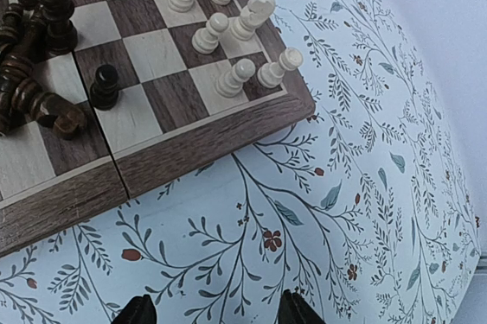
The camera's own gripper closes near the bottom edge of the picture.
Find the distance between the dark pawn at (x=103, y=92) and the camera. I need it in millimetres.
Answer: 126
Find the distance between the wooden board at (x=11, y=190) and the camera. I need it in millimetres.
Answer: 116
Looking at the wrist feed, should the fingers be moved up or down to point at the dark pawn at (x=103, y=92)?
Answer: up
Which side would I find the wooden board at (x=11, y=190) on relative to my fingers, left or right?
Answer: left
